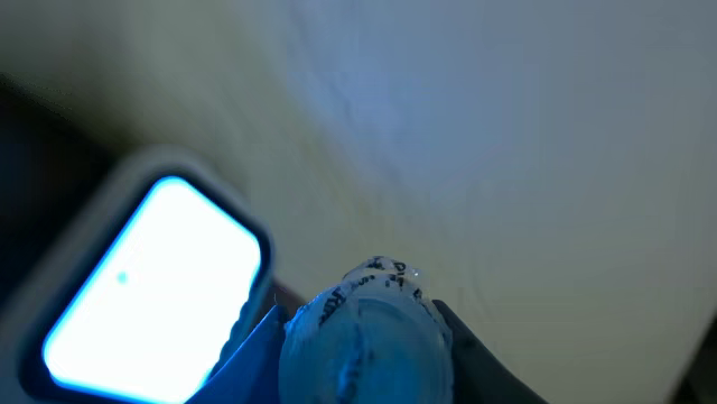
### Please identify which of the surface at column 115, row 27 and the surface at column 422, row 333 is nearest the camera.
surface at column 422, row 333

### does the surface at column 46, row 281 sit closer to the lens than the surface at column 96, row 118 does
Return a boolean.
true

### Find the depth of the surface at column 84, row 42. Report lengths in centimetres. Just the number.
19.8

